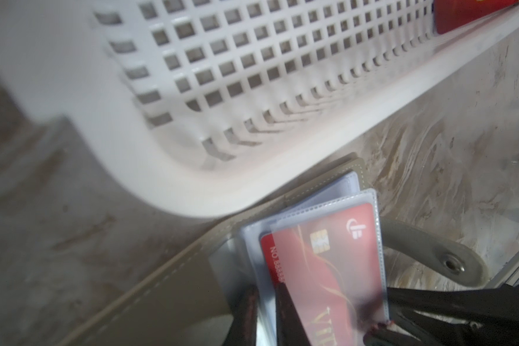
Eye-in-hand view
Current distance from fingertips to the white basket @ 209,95?
[a] 8.7 cm
[b] 14.9 cm
[c] 5.0 cm
[d] 2.9 cm
Answer:
a
Current distance from fingertips to the red credit card @ 321,256?
[a] 6.4 cm
[b] 3.1 cm
[c] 13.1 cm
[d] 26.8 cm
Answer:
b
